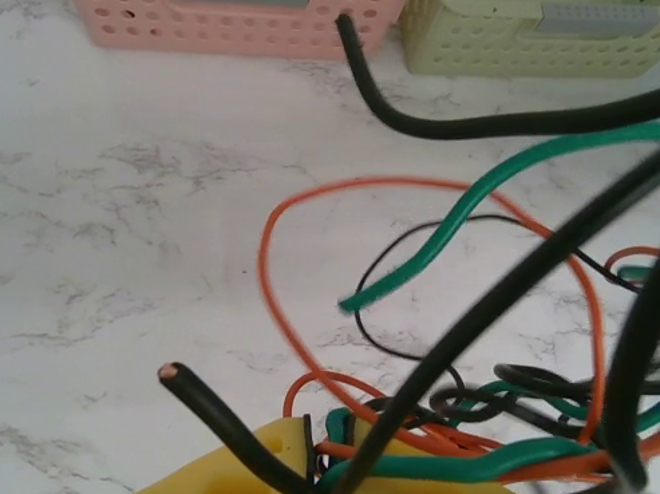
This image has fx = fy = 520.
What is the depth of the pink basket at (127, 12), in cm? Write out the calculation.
Real span ≈ 19.4 cm
Edge pixels: (82, 16), (398, 16)
Apparent span = 398 − 82 = 316 px
Depth = focal length × real span ÷ apparent span = 520 × 19.4 ÷ 316 = 31.9 cm
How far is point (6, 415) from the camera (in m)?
0.29
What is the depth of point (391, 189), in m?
0.36
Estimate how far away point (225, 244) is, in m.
0.33
